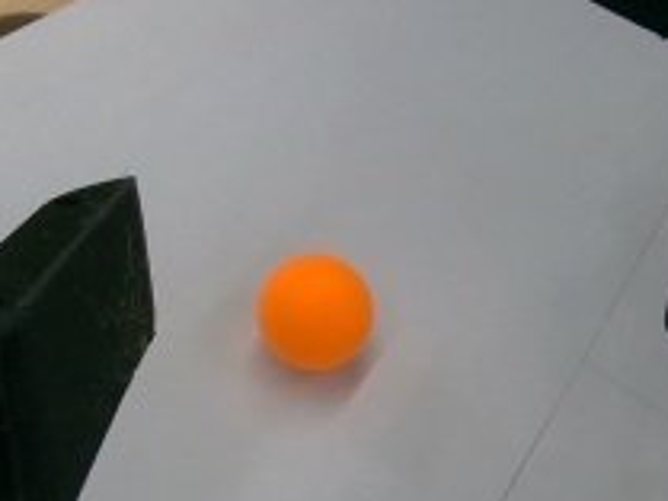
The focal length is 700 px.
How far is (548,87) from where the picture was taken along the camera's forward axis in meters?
0.378

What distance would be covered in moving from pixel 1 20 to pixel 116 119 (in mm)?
125

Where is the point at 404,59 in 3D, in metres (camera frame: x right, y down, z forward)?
(0.038, -0.103, 0.377)

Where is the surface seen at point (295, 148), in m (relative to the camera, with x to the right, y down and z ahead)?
(-0.017, -0.047, 0.322)

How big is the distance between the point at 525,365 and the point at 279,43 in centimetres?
21.3

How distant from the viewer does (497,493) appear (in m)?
0.231

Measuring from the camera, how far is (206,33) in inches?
14.50

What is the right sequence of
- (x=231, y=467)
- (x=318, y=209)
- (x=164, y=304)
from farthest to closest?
(x=318, y=209)
(x=164, y=304)
(x=231, y=467)

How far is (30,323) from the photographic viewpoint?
0.239ft

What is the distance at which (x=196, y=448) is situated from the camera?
228 mm

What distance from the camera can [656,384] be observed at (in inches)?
10.50

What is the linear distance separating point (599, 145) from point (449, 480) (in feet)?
0.674

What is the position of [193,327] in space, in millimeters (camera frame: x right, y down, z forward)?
(-51, 28, 257)

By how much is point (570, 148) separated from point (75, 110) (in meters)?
0.238

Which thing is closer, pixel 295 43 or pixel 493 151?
pixel 493 151

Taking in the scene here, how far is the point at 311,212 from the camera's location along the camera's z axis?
0.982 feet

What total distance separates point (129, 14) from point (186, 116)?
0.274 feet

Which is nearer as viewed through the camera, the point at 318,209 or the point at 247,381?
the point at 247,381

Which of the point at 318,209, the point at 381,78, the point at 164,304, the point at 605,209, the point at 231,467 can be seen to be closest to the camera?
the point at 231,467

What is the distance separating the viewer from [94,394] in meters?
0.088

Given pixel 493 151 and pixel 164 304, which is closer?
pixel 164 304

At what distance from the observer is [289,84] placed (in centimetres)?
35.1

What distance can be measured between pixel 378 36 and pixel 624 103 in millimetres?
141
